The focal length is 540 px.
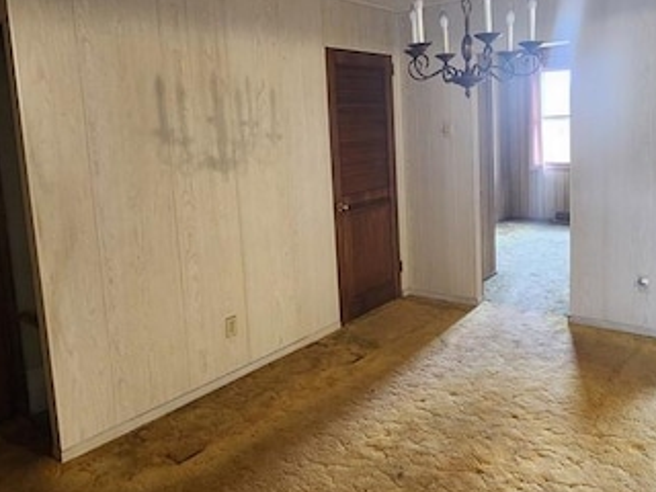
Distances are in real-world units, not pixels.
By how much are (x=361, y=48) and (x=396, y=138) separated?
2.78 ft

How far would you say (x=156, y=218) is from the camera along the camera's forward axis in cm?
311

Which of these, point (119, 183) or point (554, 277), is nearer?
point (119, 183)

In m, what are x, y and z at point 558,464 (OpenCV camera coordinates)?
(1.08, 0.99, 2.48)

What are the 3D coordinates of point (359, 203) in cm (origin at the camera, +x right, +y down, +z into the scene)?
(29, -36, 438)

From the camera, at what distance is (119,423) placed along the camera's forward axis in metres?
3.11

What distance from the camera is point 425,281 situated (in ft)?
16.1

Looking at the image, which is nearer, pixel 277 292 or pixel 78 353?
pixel 78 353

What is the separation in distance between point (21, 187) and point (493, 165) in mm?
4121

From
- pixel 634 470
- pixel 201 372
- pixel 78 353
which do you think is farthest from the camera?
pixel 201 372

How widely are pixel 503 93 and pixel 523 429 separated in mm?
6093

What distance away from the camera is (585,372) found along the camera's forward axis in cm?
326

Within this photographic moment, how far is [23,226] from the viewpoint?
10.7ft

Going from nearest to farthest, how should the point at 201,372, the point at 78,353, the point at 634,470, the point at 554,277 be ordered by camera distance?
the point at 634,470
the point at 78,353
the point at 201,372
the point at 554,277

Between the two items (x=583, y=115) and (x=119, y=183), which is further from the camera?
(x=583, y=115)

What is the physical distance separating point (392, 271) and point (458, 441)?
2.19 metres

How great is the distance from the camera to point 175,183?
316cm

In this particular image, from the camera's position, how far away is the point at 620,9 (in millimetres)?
3330

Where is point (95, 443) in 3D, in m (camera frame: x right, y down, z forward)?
(-1.16, 0.99, 3.02)

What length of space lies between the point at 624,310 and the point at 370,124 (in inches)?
94.9

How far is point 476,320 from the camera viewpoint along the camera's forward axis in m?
4.24

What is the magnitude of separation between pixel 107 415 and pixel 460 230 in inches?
115

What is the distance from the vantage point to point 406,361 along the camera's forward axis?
3.65 m
